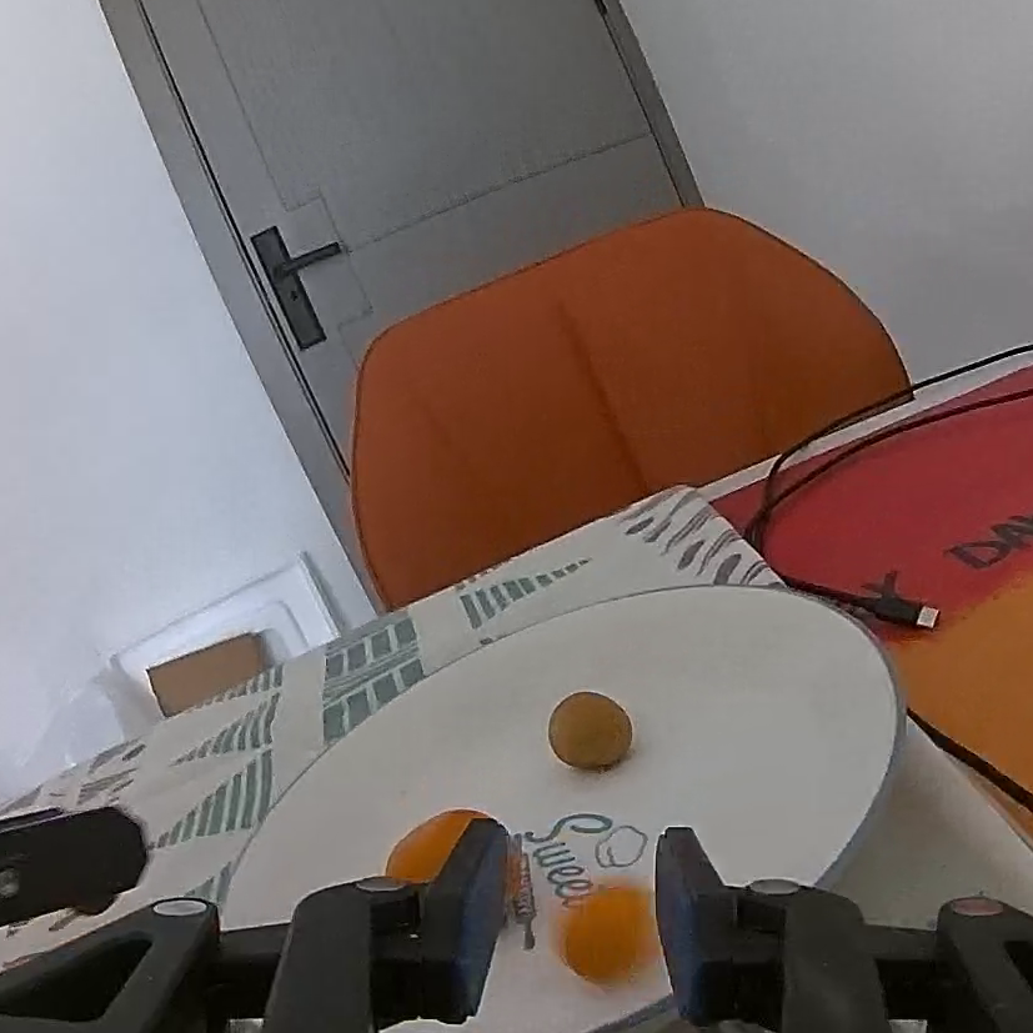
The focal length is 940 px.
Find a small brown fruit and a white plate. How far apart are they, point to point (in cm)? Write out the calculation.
Small brown fruit: pixel (586, 730), depth ≈ 30.5 cm
White plate: pixel (767, 706), depth ≈ 27.8 cm
Gap in the image plane ≈ 5.5 cm
Depth gap = 30.5 − 27.8 = 2.7 cm
Total distance = √(gap in the image plane² + depth gap²) = √(5.5² + 2.7²) = 6.1 cm
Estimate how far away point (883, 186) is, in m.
1.042
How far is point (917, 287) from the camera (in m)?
1.093
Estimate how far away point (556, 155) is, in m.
1.577
